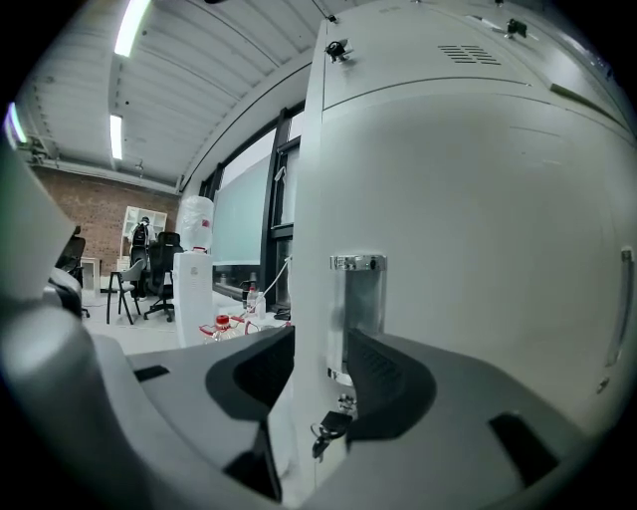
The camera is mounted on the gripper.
### Which would the camera see as farther away: point column 196, row 336 or the handle at column 357, row 298?
Point column 196, row 336.

### Range to point column 371, row 247?
About 104 mm.

### Depth reading at point column 393, row 210?
About 105 mm.

